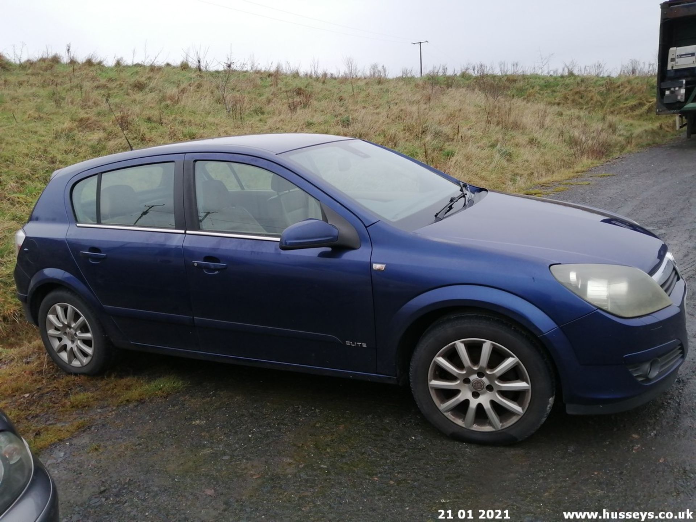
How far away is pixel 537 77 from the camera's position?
27.4m

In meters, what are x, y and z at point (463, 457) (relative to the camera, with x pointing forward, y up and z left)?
(3.16, -0.98, -0.58)

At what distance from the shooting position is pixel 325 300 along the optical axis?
345 cm

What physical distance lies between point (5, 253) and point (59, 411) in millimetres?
4219

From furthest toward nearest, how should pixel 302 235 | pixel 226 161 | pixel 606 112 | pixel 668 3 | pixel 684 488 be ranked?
pixel 606 112 → pixel 668 3 → pixel 226 161 → pixel 302 235 → pixel 684 488

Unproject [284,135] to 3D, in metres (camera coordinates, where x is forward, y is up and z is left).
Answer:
(4.48, 0.89, 0.45)

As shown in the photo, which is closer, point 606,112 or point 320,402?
point 320,402

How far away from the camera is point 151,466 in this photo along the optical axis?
3.32 metres

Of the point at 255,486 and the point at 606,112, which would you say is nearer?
the point at 255,486

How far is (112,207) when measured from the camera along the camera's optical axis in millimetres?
4312

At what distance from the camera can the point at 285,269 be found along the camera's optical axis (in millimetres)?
3527

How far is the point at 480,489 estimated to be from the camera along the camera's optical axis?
288cm

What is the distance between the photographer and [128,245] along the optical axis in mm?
4078

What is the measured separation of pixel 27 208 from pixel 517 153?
9.48 m

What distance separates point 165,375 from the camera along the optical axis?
455 centimetres

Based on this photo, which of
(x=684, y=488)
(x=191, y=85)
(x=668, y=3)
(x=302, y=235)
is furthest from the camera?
(x=191, y=85)

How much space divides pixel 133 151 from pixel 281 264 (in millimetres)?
1613

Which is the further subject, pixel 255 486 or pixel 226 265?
pixel 226 265

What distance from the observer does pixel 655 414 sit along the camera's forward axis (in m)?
3.34

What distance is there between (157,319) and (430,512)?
2178 millimetres

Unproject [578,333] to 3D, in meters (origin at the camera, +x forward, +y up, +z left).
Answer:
(2.94, -0.34, -1.07)

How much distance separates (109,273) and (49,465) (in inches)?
49.4

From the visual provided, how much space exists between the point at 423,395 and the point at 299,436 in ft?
2.41
